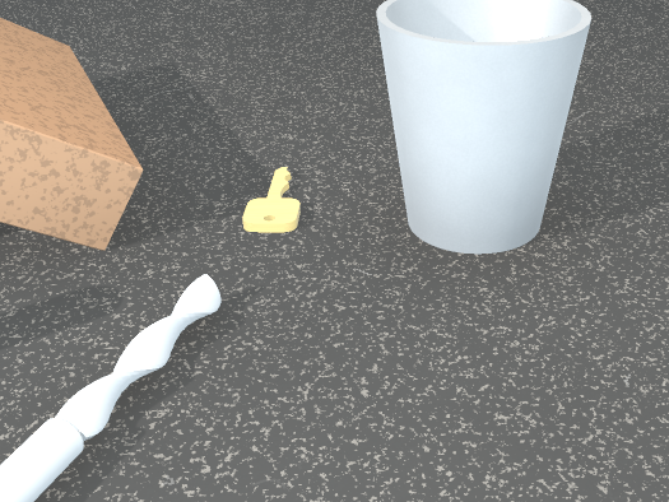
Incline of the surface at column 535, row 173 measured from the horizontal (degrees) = 82°
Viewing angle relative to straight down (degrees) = 59°
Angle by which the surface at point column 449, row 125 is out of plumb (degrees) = 8°
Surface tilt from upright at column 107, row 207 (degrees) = 0°
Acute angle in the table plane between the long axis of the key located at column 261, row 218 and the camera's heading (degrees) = 6°
